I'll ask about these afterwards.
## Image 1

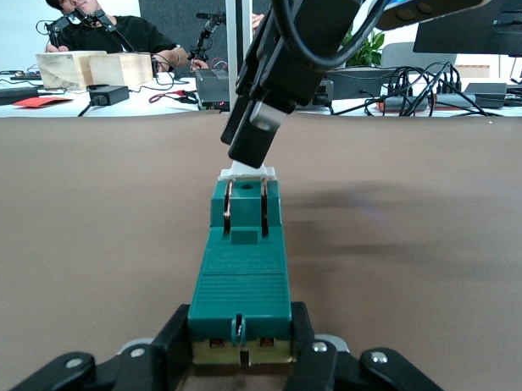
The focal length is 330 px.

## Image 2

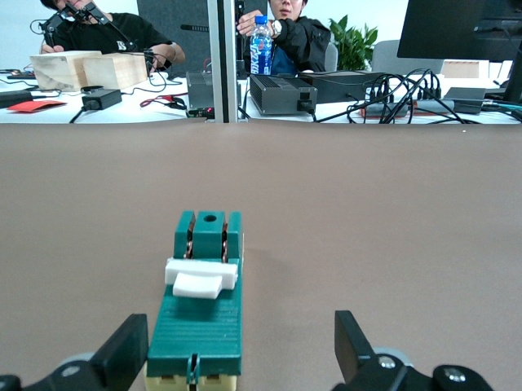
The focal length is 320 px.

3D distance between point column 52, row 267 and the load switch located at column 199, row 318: 15 cm.
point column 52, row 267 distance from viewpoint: 24 cm.
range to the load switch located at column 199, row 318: 16 cm.
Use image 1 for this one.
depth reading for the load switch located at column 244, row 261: 16 cm.
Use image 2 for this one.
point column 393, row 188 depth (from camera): 36 cm.
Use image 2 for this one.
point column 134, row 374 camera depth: 13 cm.
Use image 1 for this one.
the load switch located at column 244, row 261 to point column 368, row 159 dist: 27 cm.
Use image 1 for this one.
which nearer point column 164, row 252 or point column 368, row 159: Point column 164, row 252.
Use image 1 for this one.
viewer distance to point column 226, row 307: 13 cm.
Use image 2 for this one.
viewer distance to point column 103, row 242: 27 cm.
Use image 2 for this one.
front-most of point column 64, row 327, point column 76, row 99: Point column 64, row 327.
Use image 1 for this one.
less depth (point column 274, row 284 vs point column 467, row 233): Point column 274, row 284.
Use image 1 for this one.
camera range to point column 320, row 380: 9 cm.
